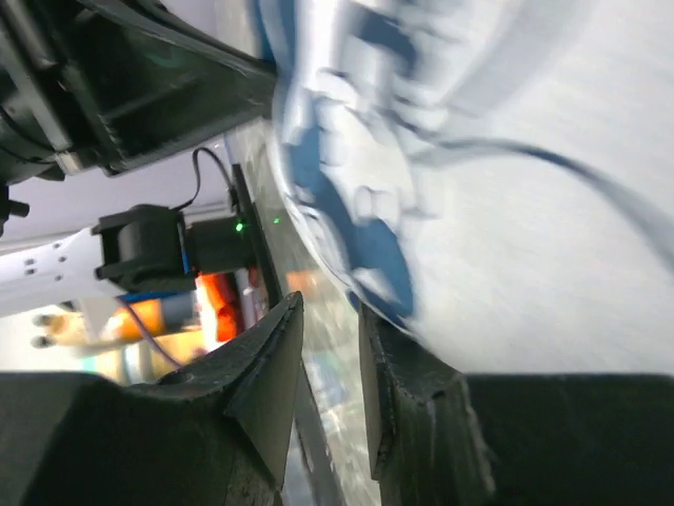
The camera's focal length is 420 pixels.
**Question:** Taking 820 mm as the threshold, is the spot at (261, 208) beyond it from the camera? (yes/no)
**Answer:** no

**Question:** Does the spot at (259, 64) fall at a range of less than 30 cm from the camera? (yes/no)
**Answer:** yes

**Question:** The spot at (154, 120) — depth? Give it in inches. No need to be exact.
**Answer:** Close to 8 in.

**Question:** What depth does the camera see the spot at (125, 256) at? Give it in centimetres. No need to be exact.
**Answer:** The spot at (125, 256) sits about 40 cm away.

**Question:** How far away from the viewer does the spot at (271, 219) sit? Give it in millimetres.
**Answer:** Close to 374 mm.

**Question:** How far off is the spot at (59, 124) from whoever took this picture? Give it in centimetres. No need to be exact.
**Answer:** Maybe 18 cm.

